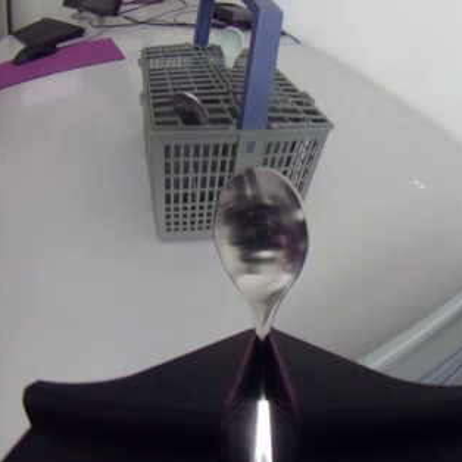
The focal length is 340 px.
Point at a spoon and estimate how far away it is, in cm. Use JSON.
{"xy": [261, 236], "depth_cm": 8.8}
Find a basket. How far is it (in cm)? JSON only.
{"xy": [268, 127], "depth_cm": 23.9}
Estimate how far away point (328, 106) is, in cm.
58.6
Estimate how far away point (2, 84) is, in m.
0.488
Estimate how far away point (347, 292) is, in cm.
30.4
